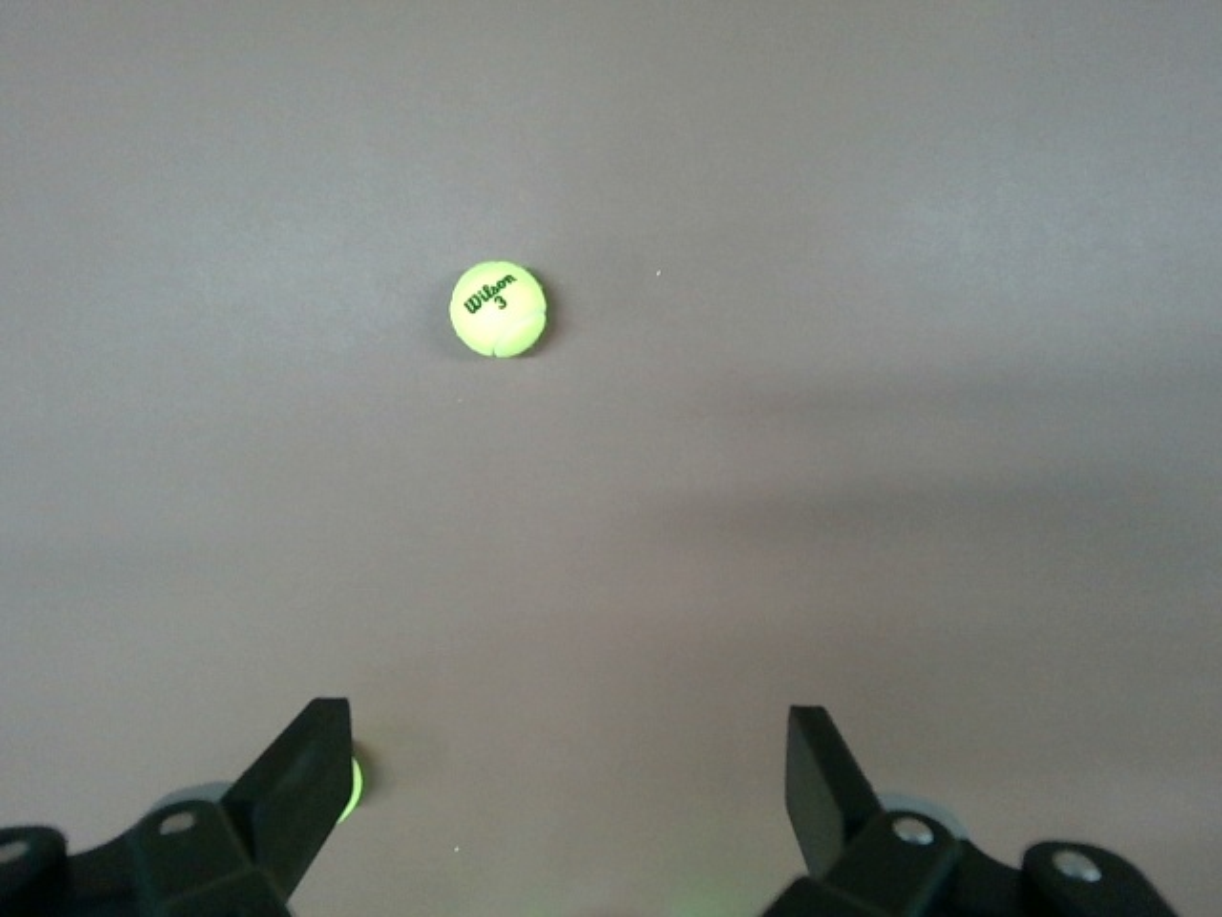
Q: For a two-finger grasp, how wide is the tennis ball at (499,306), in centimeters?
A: around 6.5 cm
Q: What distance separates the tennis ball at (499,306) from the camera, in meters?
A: around 0.511 m
